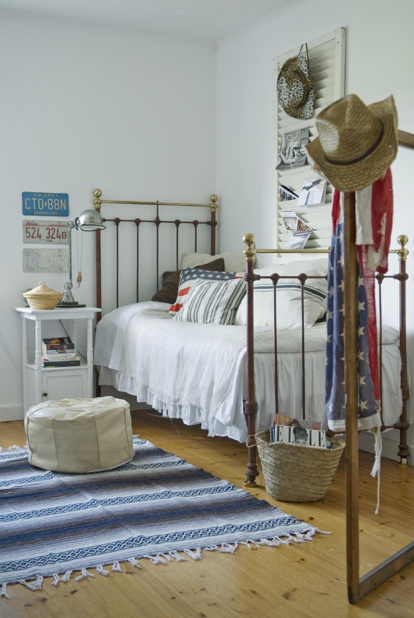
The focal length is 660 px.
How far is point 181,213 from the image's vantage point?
15.2 ft

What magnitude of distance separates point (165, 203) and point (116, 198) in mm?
342

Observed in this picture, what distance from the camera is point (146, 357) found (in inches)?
141

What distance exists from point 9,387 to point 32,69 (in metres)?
1.99

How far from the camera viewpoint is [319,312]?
3168 mm

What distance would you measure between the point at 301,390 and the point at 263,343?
0.26 meters

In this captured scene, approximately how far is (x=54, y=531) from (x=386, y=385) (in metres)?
1.57

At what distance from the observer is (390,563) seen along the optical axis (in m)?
1.91

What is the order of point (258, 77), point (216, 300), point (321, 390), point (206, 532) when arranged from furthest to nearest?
1. point (258, 77)
2. point (216, 300)
3. point (321, 390)
4. point (206, 532)

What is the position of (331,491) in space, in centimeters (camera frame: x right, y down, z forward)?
(50, 73, 266)

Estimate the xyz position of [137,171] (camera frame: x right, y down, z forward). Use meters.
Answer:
(-0.47, -0.93, 4.47)

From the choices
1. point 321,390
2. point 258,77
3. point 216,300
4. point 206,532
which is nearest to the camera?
point 206,532

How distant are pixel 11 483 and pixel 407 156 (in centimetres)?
228

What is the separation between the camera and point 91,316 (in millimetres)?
3980

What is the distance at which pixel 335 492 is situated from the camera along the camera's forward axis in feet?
8.69

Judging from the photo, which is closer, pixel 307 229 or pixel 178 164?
pixel 307 229

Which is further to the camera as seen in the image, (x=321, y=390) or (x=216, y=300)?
(x=216, y=300)

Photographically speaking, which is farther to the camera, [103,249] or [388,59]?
[103,249]

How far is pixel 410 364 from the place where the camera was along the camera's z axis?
10.2ft

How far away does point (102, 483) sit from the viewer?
2770 millimetres

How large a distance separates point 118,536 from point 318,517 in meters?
0.72

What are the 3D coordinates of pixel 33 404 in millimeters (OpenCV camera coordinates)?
(-1020, 566, 3904)

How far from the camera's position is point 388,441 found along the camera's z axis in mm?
3184
